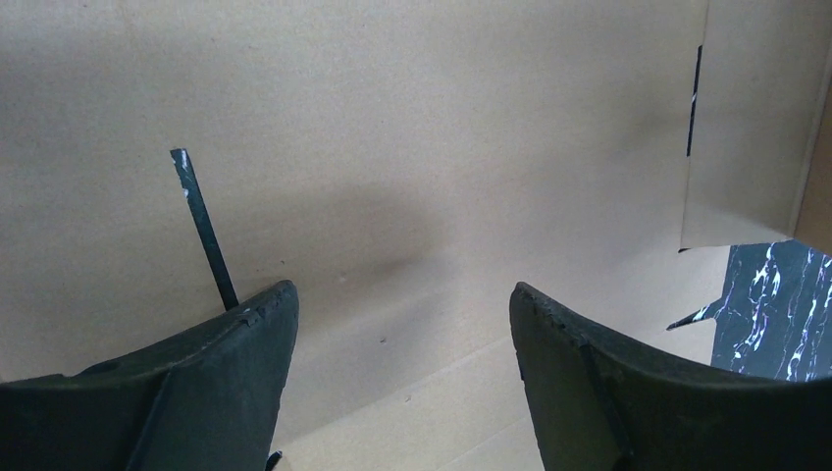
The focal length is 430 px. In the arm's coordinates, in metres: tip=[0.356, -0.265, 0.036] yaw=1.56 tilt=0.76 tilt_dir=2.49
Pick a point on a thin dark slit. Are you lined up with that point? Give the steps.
Thin dark slit: pixel (182, 164)
Spot straight below the gripper: (376, 272)
Error right in the picture: about -0.062 m
Error up in the picture: about 0.045 m
Picture right, in the arm's axes = (cos(yaw), sin(yaw)) = (cos(1.56), sin(1.56)) = (0.011, 1.000)
Picture up, in the arm's axes = (-sin(yaw), cos(yaw)) = (-1.000, 0.011)
Move = error right * picture right + error up * picture up = -0.062 * (0.011, 1.000) + 0.045 * (-1.000, 0.011) = (-0.046, -0.062) m
New position = tip + move = (0.356, -0.265) + (-0.046, -0.062) = (0.310, -0.327) m
Distance to move = sqrt((-0.046)^2 + (-0.062)^2) = 0.077 m
Lined up (within 0.02 m)? 0.077 >= 0.02, so no
